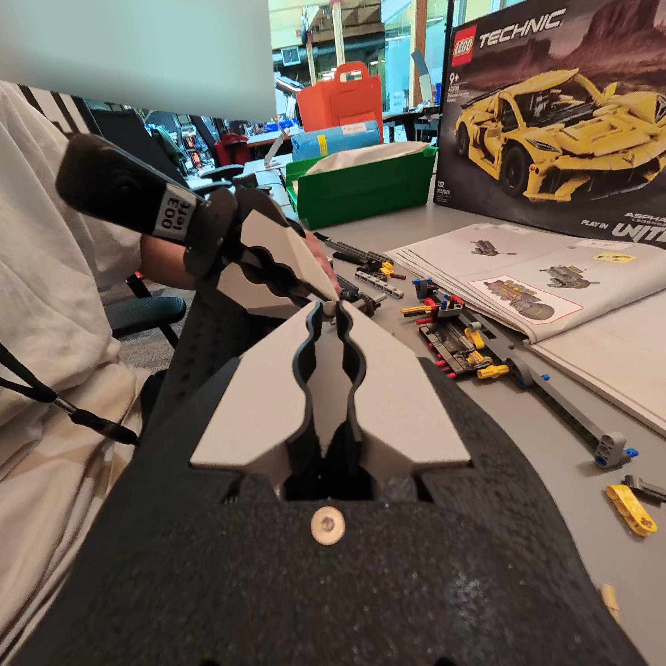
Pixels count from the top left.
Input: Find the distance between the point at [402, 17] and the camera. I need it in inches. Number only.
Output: 191.1
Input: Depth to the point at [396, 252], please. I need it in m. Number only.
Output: 0.439
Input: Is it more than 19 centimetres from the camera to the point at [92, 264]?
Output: Yes.
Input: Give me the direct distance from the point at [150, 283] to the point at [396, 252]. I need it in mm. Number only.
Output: 2324
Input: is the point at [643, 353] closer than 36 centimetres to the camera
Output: Yes.
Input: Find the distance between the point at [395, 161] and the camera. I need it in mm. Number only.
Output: 526
